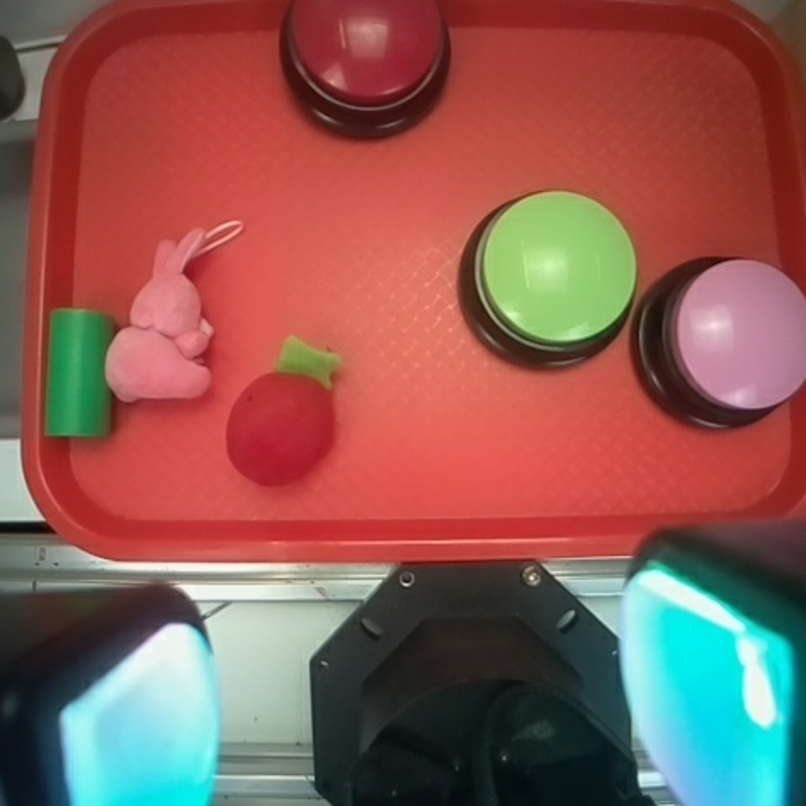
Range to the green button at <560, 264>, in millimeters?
Around 261 mm.
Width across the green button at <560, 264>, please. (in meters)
Around 0.073 m.
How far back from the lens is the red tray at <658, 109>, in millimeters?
Around 295 mm.
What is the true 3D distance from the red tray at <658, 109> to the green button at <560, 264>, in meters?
Around 0.120 m.
